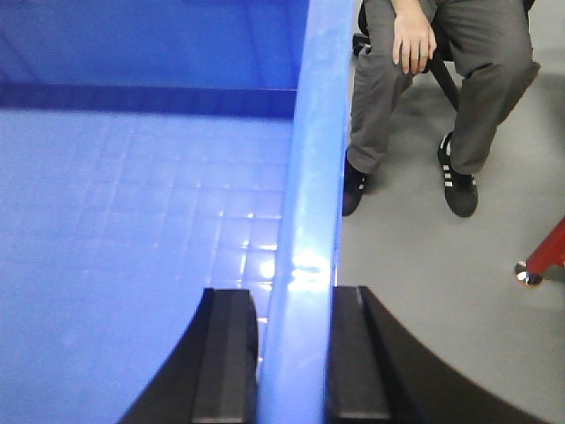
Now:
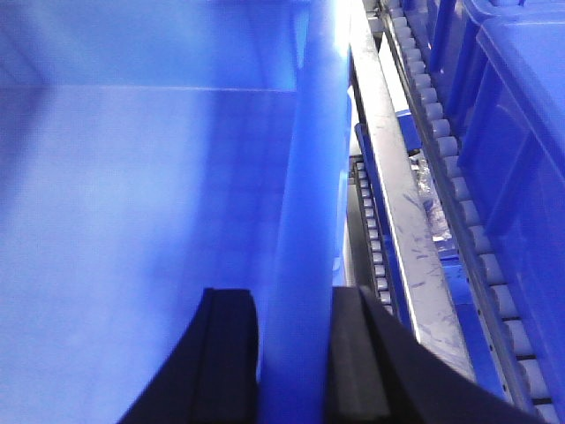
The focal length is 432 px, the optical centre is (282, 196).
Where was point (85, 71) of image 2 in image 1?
out of view
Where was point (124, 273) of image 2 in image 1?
[41, 147]
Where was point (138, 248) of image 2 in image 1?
[49, 128]
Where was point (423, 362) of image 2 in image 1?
on the gripper
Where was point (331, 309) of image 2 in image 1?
on the gripper
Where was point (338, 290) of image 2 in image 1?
on the gripper
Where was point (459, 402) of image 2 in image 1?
on the gripper
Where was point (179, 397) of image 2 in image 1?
on the gripper
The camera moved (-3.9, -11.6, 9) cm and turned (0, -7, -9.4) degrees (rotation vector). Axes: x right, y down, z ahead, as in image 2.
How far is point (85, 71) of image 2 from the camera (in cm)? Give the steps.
Match in image 1: out of view, so can't triangulate
Estimated depth ~ 33.9 cm
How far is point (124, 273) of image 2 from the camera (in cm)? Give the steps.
Match in image 1: (41, 147)
Lens distortion: small
Without the rotation = (41, 147) rotated by (0, 7, 9.4) degrees = (116, 117)
Disparity in y = 117 - 273 = -156 px
Pixels from centre = 117 - 196 = -79 px
Depth = (focal length * move down - pixels from centre * move ahead) / disparity = (432 * (-11.6) - (-79) * 9) / (-156) = (-5011.2 - (-711)) / (-156) = -4300.2 / (-156) = 27.6 cm
